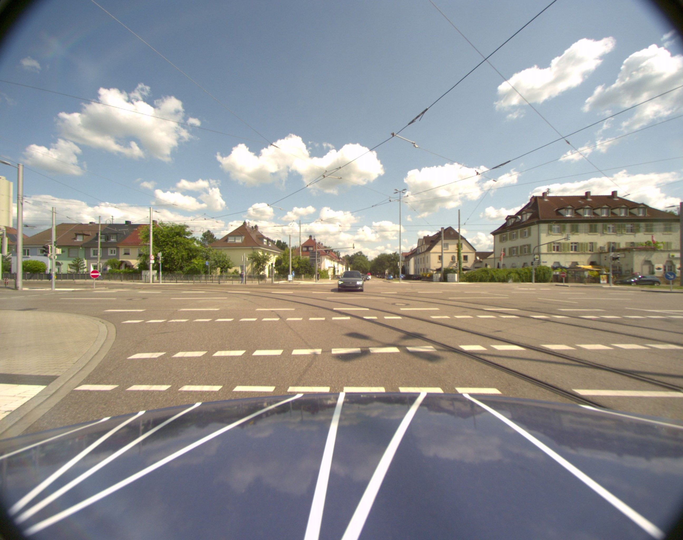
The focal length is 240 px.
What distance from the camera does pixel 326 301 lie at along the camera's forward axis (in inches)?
476

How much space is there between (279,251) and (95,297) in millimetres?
38727

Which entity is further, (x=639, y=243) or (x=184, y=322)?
(x=639, y=243)

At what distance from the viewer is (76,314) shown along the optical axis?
9268 millimetres

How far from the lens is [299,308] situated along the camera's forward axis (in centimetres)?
1008

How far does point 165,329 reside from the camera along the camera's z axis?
6833 millimetres

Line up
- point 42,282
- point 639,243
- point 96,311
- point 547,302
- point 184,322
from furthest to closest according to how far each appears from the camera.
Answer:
point 639,243 → point 42,282 → point 547,302 → point 96,311 → point 184,322

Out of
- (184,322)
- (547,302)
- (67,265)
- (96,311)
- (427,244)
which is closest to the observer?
(184,322)

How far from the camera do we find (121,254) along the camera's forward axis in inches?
1731

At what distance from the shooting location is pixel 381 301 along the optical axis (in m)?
11.9

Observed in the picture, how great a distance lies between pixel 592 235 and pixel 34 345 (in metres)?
59.2

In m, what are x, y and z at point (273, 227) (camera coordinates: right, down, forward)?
(-5.82, -3.77, 20.18)

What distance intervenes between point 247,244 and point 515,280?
44815 millimetres

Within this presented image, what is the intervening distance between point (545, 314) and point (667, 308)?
21.7 feet

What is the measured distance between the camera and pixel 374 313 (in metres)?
8.91

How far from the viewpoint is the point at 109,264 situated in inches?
1520

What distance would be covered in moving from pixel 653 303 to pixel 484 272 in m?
27.3

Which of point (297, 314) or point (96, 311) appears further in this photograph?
point (96, 311)

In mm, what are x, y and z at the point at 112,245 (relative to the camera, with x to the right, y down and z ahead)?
(-41515, -4931, 43209)

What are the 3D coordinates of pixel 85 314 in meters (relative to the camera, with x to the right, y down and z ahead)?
(-9.89, 1.61, 9.21)

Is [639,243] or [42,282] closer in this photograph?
[42,282]

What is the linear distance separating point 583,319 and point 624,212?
172ft

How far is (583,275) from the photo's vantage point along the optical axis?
3503 centimetres
